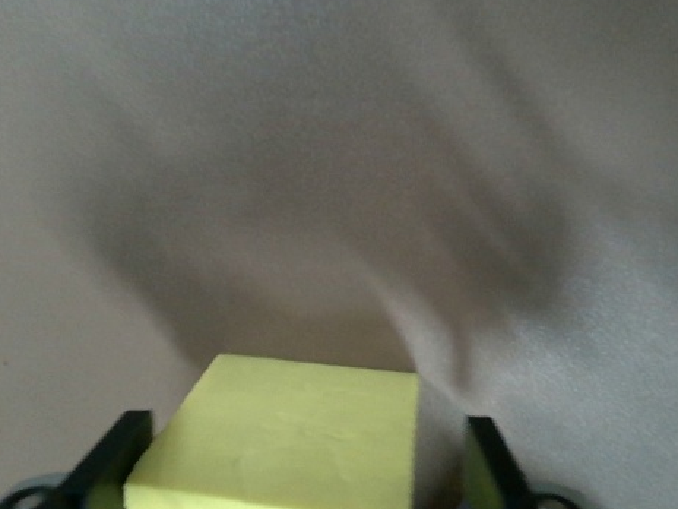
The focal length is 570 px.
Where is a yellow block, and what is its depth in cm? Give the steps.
Position in the image: (276, 474)
Edges: (136, 466), (411, 466)
Span in pixels = 411 - 136 = 275 px
Actual span ≈ 6.4 cm
Distance = focal length · actual span / span in pixels = 570 · 6.4 / 275 = 13.3 cm
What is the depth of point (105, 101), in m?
0.164
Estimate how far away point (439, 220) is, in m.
0.157
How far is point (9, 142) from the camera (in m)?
0.174
